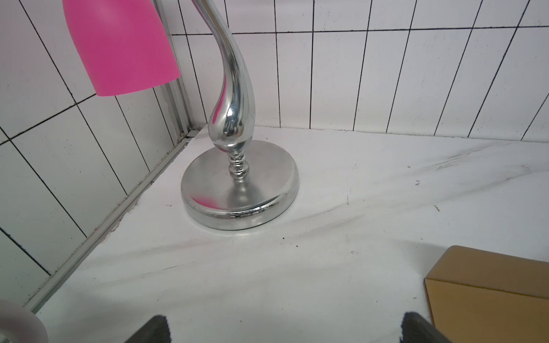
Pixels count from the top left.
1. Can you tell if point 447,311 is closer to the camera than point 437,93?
yes
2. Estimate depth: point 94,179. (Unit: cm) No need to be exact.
34
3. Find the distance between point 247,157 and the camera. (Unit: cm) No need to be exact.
34
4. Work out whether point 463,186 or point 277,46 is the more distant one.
point 277,46
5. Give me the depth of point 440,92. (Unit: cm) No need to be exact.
38
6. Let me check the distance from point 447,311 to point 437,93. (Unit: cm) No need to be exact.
32
